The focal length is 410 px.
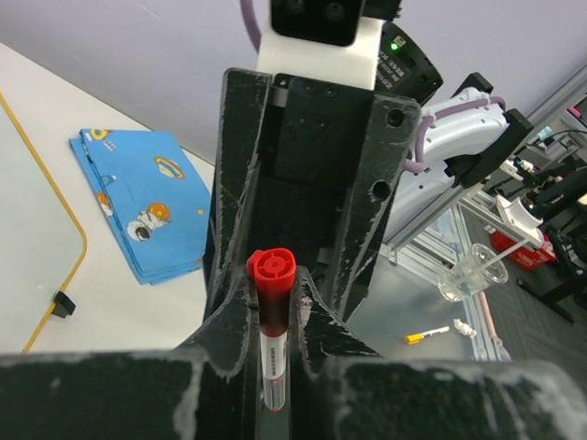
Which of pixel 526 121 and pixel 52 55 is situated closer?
pixel 526 121

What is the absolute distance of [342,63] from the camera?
0.19 metres

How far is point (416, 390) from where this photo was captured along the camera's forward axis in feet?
0.10

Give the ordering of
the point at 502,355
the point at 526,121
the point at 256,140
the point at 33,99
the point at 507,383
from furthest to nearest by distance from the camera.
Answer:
the point at 502,355
the point at 33,99
the point at 526,121
the point at 256,140
the point at 507,383

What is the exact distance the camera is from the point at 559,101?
0.68 m

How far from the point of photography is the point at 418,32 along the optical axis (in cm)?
65.5

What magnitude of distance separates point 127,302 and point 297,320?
48.1 centimetres

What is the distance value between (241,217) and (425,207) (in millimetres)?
732

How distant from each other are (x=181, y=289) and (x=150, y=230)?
102 mm

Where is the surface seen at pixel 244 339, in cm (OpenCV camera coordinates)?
(-1.0, 2.4, 8.0)

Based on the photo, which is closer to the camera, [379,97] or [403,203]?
[379,97]

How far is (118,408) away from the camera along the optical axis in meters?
0.03

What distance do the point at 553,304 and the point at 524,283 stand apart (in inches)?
10.49

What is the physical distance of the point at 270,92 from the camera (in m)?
0.19

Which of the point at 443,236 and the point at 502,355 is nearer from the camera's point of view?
the point at 502,355

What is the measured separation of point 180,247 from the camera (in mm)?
606

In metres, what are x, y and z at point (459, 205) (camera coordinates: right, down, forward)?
(0.529, -0.045, 1.302)

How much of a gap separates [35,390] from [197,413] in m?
0.01

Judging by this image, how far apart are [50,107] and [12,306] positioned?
0.41 meters

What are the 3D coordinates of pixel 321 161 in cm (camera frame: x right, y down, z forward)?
(1.3, -2.9, 19.7)

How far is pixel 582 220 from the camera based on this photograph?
13.184 ft

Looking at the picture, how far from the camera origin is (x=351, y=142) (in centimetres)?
19.3

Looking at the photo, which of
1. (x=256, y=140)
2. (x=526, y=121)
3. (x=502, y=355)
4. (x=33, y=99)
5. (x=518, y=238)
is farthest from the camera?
(x=518, y=238)
